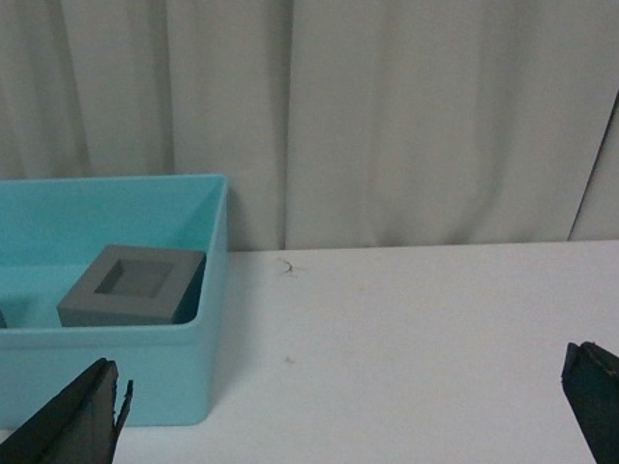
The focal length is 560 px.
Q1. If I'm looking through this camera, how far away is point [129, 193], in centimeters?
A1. 55.6 cm

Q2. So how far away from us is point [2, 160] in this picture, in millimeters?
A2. 555 mm

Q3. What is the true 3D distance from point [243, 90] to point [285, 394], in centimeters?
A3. 27.8 cm

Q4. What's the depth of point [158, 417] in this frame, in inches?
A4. 15.9 in

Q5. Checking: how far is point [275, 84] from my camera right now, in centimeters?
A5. 52.3 cm

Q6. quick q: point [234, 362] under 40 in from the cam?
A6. Yes

